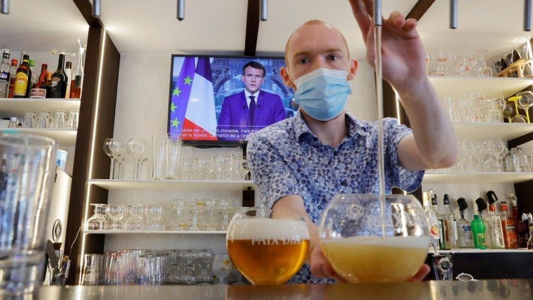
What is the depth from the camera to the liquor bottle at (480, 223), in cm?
315.0
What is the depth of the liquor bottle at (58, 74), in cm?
320.7
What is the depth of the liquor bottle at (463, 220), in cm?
302.1
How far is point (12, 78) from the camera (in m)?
3.26
